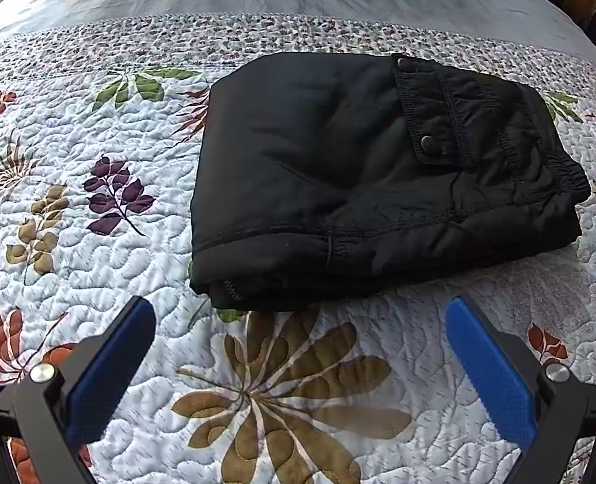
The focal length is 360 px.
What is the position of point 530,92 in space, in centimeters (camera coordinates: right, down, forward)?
(23.6, -14.3, 27.7)

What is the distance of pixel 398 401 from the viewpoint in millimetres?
210

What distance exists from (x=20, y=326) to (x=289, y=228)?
0.707 feet

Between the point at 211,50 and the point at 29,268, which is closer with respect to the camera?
the point at 29,268

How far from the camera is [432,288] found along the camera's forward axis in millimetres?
261

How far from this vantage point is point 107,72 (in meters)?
0.369

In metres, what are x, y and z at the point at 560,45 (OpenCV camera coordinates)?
(0.579, -0.408, 0.523)

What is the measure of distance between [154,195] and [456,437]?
0.972 ft

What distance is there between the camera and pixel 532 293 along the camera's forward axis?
25.5 cm

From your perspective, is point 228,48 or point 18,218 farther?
point 228,48

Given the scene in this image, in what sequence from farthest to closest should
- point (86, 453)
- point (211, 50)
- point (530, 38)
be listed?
point (530, 38) > point (211, 50) > point (86, 453)

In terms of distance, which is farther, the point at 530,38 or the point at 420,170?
the point at 530,38

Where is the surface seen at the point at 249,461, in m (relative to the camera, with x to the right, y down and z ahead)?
(-0.029, 0.132, 0.181)

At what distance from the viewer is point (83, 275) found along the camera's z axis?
0.233 m

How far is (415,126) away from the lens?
0.254 metres

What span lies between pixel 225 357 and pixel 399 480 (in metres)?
0.138

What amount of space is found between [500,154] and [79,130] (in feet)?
1.343

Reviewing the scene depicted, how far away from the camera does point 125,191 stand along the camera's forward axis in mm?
278

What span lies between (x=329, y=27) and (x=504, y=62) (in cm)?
29.9

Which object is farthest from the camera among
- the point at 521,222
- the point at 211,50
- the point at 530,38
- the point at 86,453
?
the point at 530,38

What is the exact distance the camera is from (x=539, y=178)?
0.798 feet

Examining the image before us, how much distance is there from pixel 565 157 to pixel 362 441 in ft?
0.940

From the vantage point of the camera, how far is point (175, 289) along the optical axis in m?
0.239
